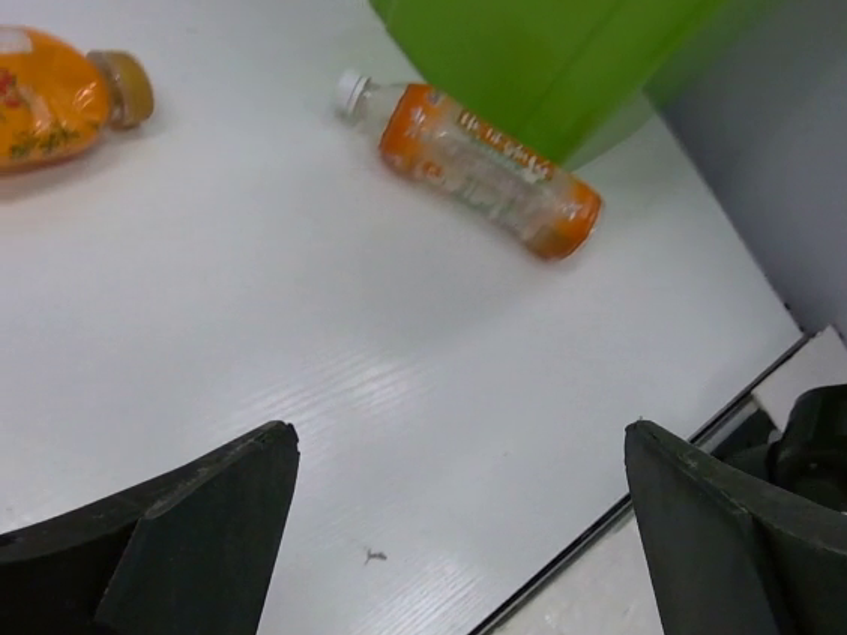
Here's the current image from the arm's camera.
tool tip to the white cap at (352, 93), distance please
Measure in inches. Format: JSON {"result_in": 14.0}
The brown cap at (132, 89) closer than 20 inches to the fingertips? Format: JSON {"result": true}
